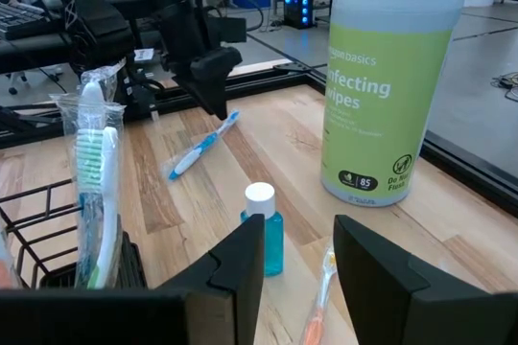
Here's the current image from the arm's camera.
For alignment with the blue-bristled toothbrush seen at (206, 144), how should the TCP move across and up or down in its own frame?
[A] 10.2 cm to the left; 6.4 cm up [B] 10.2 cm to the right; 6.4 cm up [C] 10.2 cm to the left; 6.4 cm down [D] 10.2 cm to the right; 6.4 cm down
[C] 10.2 cm to the left; 6.4 cm down
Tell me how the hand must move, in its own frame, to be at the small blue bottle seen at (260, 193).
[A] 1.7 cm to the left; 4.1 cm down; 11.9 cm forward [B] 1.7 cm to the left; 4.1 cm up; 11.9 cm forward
[A] 1.7 cm to the left; 4.1 cm down; 11.9 cm forward
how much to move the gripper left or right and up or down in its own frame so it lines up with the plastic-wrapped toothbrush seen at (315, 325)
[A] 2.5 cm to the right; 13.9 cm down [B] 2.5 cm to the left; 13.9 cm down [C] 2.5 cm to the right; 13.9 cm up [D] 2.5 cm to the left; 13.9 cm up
[A] 2.5 cm to the right; 13.9 cm down
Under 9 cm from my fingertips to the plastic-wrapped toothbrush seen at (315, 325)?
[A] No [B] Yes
[A] No
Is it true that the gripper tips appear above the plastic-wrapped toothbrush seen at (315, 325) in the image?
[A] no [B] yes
[B] yes
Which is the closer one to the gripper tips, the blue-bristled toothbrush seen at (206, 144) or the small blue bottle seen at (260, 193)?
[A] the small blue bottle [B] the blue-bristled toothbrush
[A] the small blue bottle
